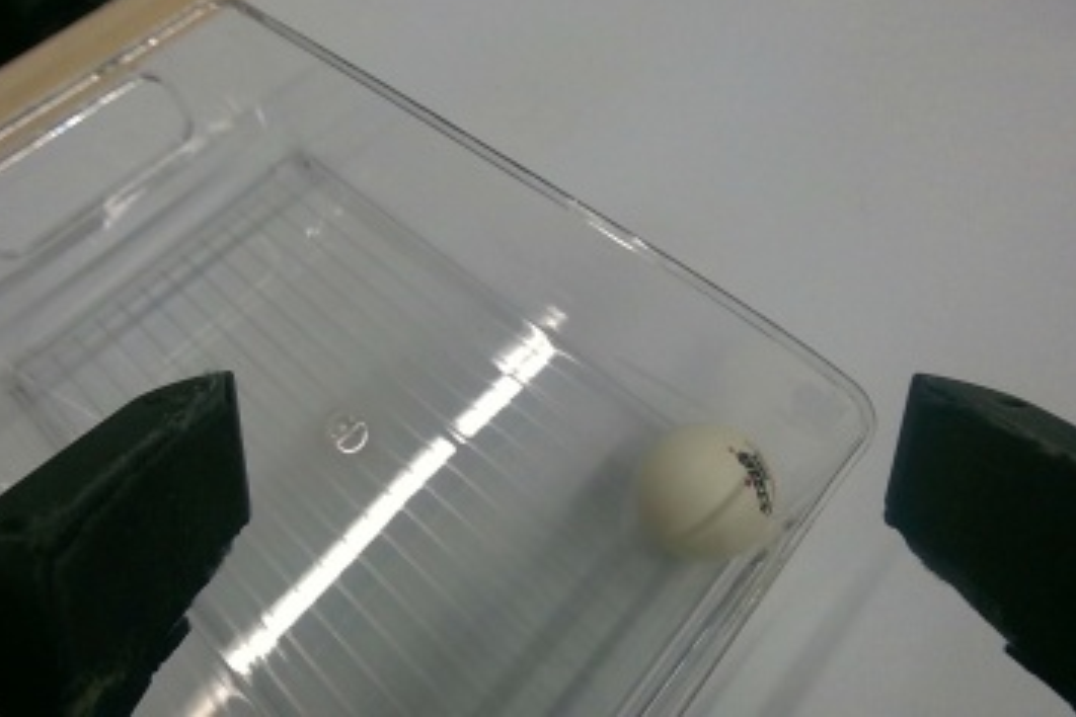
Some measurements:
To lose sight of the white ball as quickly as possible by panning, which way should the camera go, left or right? Left.
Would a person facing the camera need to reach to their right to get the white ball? No.
